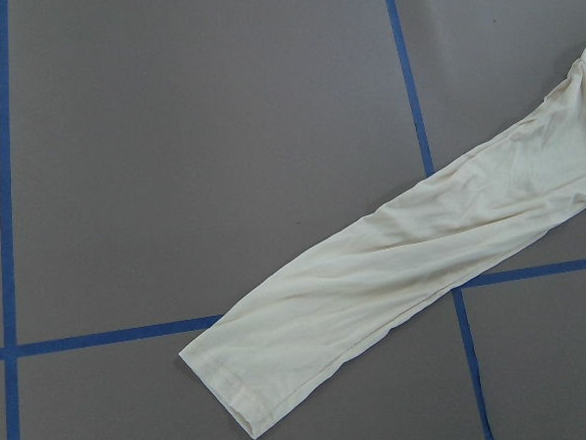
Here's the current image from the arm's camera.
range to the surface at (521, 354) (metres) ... 0.448
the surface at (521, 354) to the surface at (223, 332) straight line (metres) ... 0.283
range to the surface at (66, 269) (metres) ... 0.401
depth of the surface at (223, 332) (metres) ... 0.406
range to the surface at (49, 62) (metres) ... 0.441
